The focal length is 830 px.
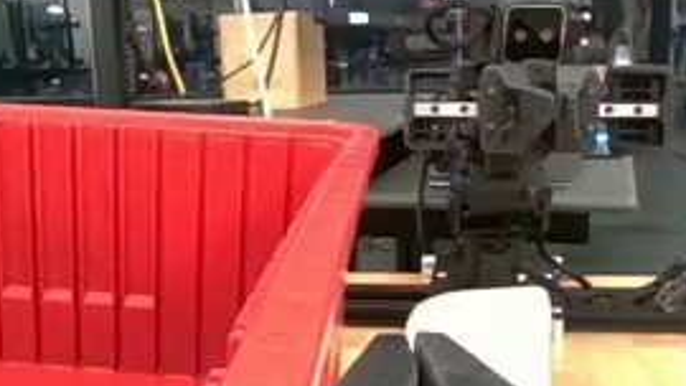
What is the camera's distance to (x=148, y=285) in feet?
2.037

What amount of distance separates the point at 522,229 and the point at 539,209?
1.05 inches

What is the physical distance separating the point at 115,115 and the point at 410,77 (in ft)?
0.711

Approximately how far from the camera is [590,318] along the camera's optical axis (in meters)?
0.746

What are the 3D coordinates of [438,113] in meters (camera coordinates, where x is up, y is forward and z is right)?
(0.056, 0.589, 0.067)

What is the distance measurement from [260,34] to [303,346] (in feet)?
3.932

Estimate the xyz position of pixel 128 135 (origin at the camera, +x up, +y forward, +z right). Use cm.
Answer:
(4.1, 60.3, -15.7)

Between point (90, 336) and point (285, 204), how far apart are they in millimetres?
188

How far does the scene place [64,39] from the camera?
4.285 m

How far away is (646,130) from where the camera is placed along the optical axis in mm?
590

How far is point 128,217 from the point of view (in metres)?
0.613

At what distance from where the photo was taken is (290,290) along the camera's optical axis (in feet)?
0.694

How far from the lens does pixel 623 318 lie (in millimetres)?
744

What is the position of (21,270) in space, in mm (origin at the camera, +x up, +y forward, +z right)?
(-60, 627, -247)

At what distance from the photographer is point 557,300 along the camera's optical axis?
76.5cm

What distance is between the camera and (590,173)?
1149 mm
